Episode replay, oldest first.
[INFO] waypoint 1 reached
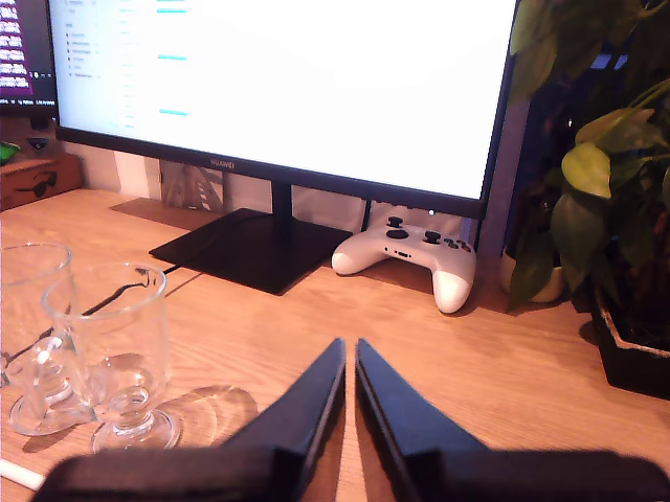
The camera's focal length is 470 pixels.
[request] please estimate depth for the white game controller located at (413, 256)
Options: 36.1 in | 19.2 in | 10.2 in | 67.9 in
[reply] 19.2 in
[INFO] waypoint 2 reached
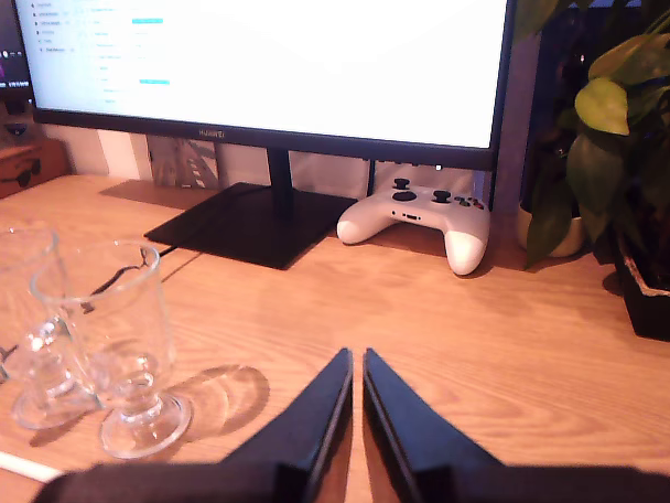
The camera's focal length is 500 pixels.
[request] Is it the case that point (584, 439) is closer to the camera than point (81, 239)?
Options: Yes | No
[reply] Yes
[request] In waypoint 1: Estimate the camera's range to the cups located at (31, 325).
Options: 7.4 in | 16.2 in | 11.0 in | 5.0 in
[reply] 11.0 in
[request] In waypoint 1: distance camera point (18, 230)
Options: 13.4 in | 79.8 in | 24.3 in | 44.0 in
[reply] 24.3 in
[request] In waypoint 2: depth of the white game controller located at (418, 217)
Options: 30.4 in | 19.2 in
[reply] 19.2 in
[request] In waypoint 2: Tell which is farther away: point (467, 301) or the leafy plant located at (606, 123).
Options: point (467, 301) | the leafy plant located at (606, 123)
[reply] point (467, 301)
